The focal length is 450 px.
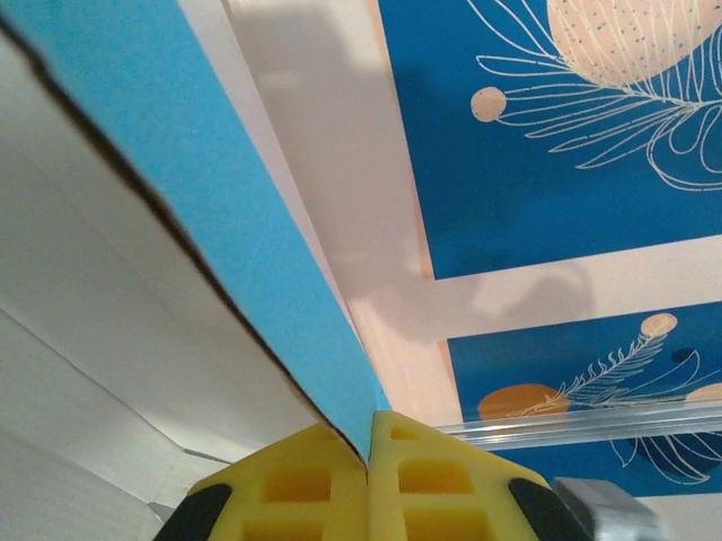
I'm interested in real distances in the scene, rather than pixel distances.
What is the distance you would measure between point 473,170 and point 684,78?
214 mm

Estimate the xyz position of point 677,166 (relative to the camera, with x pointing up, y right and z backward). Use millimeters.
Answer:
(114, 347, -483)

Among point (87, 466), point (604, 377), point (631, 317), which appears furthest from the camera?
point (604, 377)

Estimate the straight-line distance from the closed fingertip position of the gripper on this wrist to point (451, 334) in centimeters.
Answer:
60.3

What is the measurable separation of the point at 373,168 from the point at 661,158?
0.31 m

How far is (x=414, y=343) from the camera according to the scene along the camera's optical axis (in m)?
0.69

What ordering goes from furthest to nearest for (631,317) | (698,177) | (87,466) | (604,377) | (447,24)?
(604,377) → (631,317) → (698,177) → (447,24) → (87,466)

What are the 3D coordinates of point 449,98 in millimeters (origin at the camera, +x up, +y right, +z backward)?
(173, 89, -447)

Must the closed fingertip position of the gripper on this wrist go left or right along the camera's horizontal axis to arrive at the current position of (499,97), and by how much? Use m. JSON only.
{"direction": "right", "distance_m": 0.136}

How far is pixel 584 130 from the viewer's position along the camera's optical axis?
461mm

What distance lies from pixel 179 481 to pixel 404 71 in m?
0.39

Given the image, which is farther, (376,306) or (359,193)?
(376,306)

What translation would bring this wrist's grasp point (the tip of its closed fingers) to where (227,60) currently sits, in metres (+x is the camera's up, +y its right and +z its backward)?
(0.208, -0.113, -0.271)

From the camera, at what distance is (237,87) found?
0.37 metres

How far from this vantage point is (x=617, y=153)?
47.7cm

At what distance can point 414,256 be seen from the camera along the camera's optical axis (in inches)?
22.83

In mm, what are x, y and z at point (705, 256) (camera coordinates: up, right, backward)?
(17, 439, -560)

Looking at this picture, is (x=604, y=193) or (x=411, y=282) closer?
(x=604, y=193)

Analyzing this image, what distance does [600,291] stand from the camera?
0.61 meters

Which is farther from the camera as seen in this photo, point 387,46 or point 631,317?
point 631,317

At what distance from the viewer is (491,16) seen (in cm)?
39.7

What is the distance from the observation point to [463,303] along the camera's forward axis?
63.3cm

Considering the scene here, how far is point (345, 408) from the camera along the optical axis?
0.07 m

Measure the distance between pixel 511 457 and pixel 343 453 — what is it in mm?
850

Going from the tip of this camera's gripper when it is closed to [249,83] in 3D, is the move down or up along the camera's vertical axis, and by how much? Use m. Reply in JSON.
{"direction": "up", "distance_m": 0.204}

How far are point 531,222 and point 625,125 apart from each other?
0.14 metres

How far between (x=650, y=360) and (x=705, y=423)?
19.0 cm
